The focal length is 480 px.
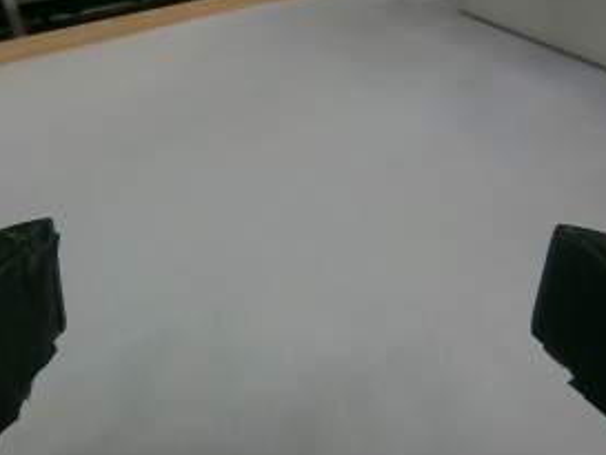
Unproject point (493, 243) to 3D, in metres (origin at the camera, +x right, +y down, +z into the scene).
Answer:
(0.089, 0.007, 0.236)

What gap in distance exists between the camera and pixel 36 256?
77 mm

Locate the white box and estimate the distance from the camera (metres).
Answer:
(604, 12), 0.361 metres

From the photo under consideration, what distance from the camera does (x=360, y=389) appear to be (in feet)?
0.576

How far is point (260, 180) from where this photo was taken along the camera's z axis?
257 mm

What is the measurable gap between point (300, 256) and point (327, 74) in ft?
0.595

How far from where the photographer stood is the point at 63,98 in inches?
12.05

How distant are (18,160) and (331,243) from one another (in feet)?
0.590

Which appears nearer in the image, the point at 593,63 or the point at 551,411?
the point at 551,411

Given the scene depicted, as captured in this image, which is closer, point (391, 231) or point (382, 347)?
point (382, 347)

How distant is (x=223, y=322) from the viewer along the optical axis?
0.624ft

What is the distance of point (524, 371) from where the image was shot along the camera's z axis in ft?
0.616

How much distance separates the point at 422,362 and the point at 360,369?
0.94 inches

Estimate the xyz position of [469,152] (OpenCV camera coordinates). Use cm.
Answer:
(9.6, -4.4, 29.0)

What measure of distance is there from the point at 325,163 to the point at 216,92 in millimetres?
104

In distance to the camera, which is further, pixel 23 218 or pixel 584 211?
pixel 584 211

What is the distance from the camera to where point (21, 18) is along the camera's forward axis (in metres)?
1.399

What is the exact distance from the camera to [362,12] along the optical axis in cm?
44.8
